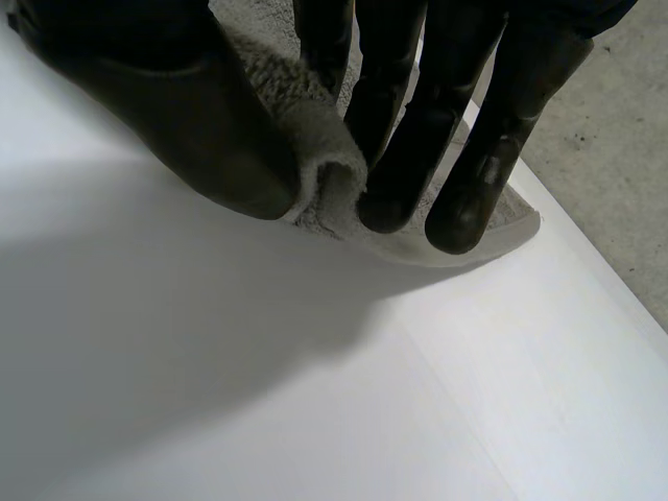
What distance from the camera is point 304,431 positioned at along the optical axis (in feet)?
0.384

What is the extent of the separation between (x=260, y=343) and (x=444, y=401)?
0.259 ft

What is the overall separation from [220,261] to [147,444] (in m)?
0.058

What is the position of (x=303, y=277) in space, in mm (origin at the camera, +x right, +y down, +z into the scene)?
(-10, 11, 151)

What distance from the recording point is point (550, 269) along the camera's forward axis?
1.165ft

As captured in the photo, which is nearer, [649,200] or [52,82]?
[52,82]

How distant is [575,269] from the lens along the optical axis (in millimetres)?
425

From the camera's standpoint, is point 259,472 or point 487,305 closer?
point 259,472

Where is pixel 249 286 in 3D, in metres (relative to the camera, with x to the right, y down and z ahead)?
(-0.026, 0.013, 0.135)

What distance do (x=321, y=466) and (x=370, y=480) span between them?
0.017 m

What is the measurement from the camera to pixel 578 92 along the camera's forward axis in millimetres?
575

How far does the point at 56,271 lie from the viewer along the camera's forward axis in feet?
0.340

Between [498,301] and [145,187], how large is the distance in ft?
0.647

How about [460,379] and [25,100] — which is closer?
[25,100]

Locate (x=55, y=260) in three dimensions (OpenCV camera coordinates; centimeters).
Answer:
(-7.0, 0.3, 10.5)

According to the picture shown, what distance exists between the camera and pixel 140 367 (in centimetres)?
10.2

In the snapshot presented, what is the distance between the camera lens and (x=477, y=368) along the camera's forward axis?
18.4 cm

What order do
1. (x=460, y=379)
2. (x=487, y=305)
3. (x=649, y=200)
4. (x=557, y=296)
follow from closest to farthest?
(x=460, y=379)
(x=487, y=305)
(x=557, y=296)
(x=649, y=200)

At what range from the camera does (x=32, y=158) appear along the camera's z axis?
0.115 m

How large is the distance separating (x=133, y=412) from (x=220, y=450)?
2.3cm

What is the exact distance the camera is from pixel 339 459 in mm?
119

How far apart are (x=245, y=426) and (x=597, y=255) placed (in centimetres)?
61.0

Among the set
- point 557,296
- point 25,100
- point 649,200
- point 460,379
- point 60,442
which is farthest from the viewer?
point 649,200
